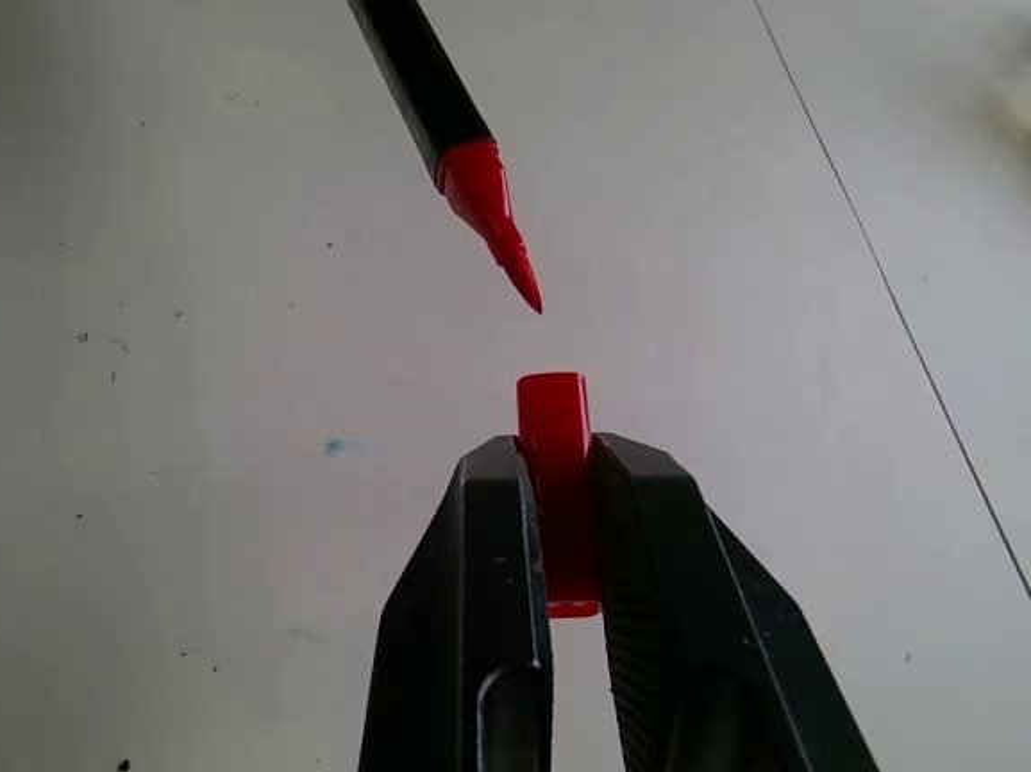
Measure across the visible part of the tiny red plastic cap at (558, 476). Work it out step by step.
Actual size ~ 3.3 cm
Endpoints: (551, 373), (568, 615)
Size in the image = sqrt((568 - 551)**2 + (615 - 373)**2) = 243 px
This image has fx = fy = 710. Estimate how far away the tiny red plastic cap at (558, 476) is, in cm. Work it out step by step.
Distance from the camera = focal length * actual size / size in the image = 710 * 3.3 / 243 = 9.6 cm
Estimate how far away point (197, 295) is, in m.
0.181
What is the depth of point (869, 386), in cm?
21.7
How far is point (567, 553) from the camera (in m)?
0.090
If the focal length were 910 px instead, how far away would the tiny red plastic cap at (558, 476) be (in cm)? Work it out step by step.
Distance from the camera = focal length * actual size / size in the image = 910 * 3.3 / 243 = 12.4 cm
